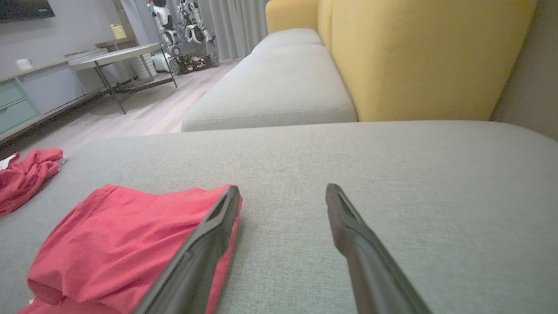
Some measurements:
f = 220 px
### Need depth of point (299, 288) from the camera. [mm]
193 mm.

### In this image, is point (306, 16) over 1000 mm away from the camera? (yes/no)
Yes.

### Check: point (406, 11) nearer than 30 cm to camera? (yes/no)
No.

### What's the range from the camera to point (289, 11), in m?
2.404 m.

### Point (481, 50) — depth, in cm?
42.3 cm.

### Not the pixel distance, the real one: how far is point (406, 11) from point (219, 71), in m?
2.809 m.

